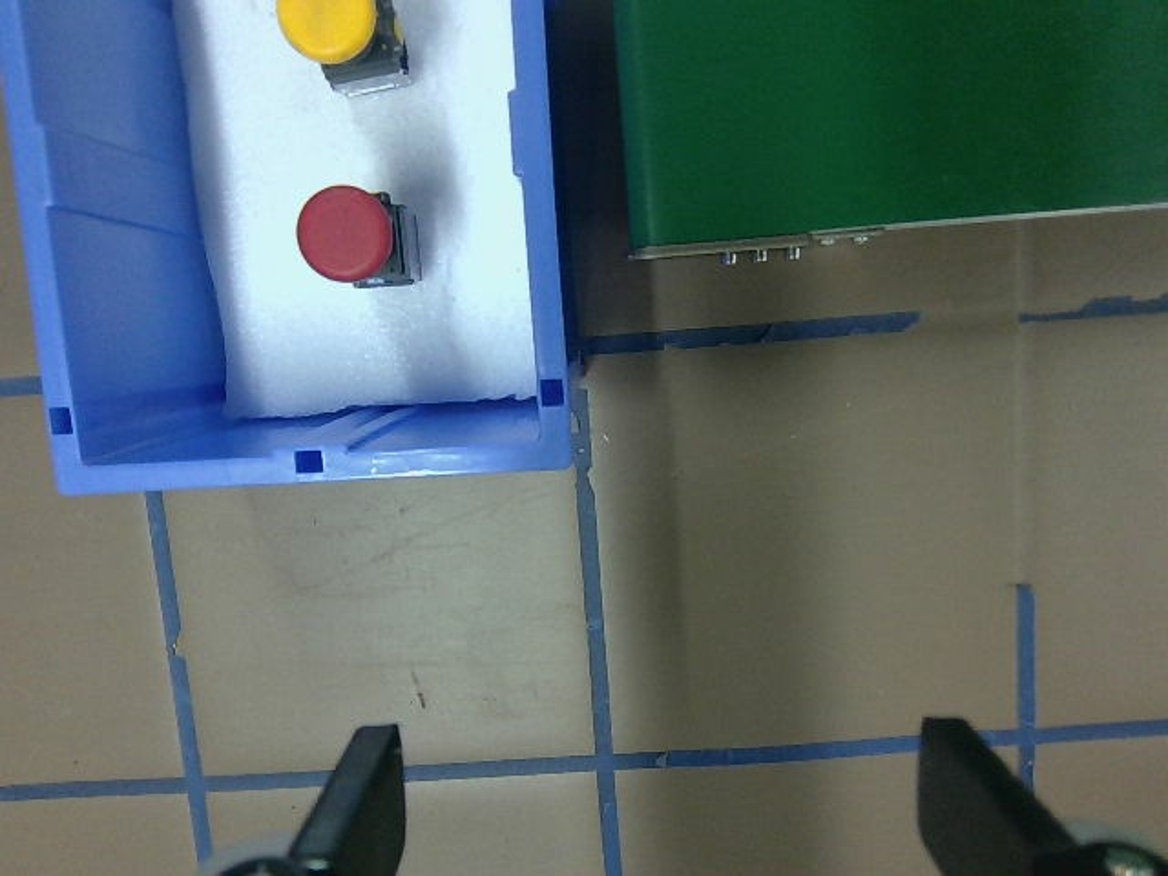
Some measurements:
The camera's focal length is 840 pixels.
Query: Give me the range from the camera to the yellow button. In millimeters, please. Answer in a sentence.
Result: The range from the camera to the yellow button is 332 millimeters.
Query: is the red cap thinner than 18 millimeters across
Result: No.
